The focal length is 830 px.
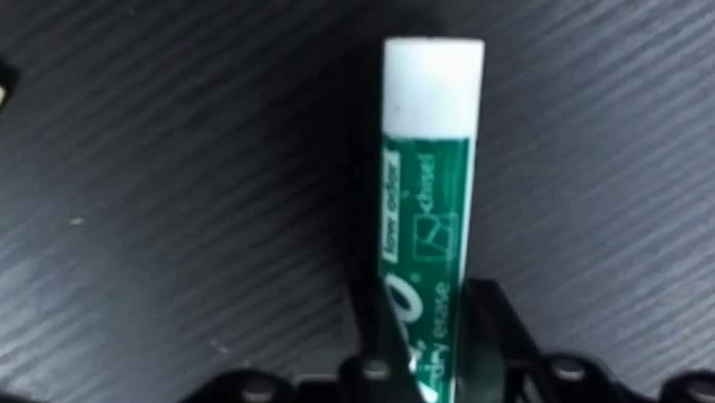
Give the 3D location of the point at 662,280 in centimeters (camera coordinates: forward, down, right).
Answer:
(18.9, 1.8, 6.6)

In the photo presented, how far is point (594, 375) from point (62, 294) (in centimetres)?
10.7

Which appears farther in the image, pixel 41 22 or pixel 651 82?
pixel 651 82

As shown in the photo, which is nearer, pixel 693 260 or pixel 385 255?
pixel 385 255

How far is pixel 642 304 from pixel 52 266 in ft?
0.42

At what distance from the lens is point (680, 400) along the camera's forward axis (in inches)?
4.82

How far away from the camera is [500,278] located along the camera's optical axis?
7.22 inches

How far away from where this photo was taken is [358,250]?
177 mm

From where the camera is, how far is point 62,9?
158 mm

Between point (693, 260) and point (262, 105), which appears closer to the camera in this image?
point (262, 105)

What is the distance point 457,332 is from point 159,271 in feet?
0.21

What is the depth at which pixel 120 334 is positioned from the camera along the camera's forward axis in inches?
6.86

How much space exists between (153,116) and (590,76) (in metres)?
0.09

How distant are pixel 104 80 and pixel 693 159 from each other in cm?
12.3

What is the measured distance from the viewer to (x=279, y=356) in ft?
0.59

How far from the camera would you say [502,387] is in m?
0.14

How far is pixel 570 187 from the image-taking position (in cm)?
18.1

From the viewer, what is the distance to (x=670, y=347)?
0.19 m

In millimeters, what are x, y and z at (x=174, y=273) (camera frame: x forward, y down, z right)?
(173, 15, -39)

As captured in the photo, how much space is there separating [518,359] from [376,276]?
0.157 ft

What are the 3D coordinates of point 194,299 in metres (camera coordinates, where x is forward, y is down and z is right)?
(0.175, 0.021, -0.035)
